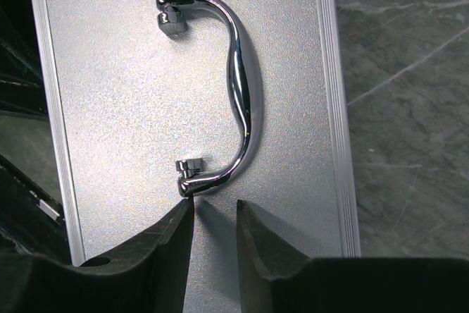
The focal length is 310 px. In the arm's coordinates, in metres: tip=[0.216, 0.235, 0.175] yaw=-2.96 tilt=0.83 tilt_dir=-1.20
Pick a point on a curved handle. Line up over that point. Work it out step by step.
Curved handle: at (198, 181)
Where the gripper would land: (214, 205)
Error right in the picture ≈ -0.006 m
Error up in the picture ≈ 0.012 m
Picture right, in the arm's axes = (cos(yaw), sin(yaw)) = (cos(-2.96), sin(-2.96)) = (-0.984, -0.181)
Picture up, in the arm's axes = (-sin(yaw), cos(yaw)) = (0.181, -0.984)
Move = error right × picture right + error up × picture up = -0.006 × (-0.984, -0.181) + 0.012 × (0.181, -0.984) = (0.008, -0.011) m
New position = tip + move = (0.216, 0.235) + (0.008, -0.011) = (0.224, 0.224) m
Length of the move = √(0.008² + (-0.011)²) = 0.014 m
Lined up before moving (within 0.02 m)? 0.014 < 0.02, so yes
